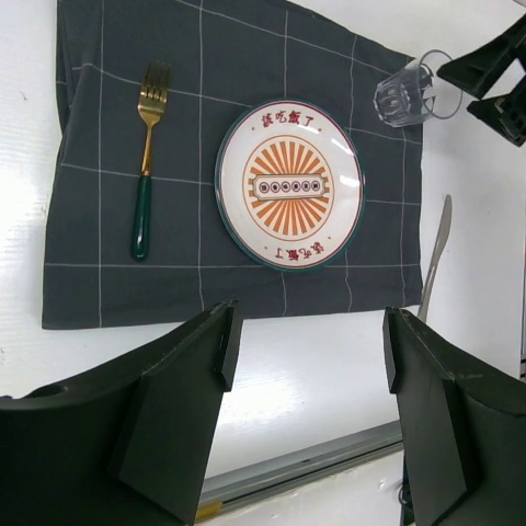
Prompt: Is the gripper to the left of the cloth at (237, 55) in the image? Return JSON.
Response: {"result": false}

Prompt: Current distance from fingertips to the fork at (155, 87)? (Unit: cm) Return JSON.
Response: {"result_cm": 36.8}

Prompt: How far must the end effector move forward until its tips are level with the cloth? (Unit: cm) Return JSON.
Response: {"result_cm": 39.1}

